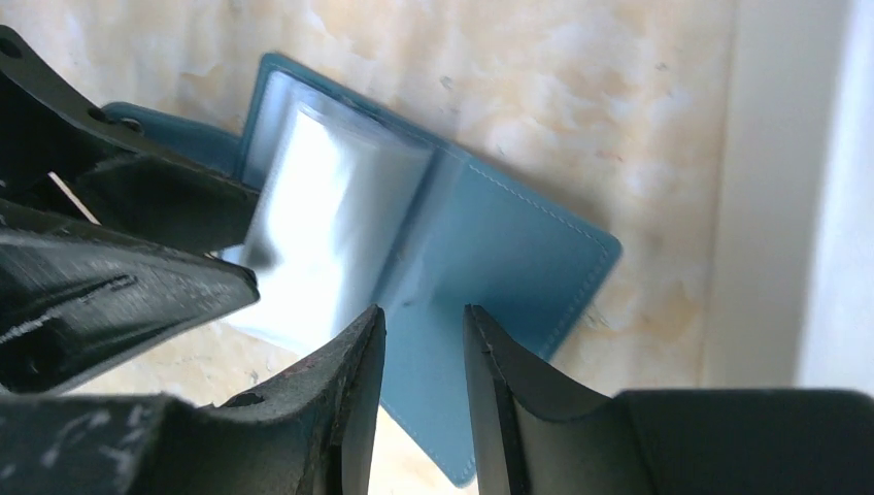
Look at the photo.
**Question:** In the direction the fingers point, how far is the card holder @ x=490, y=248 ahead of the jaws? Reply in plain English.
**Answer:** The remaining forward travel before the fingers are even with the card holder @ x=490, y=248 is 2.2 cm.

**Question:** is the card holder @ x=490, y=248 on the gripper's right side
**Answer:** yes

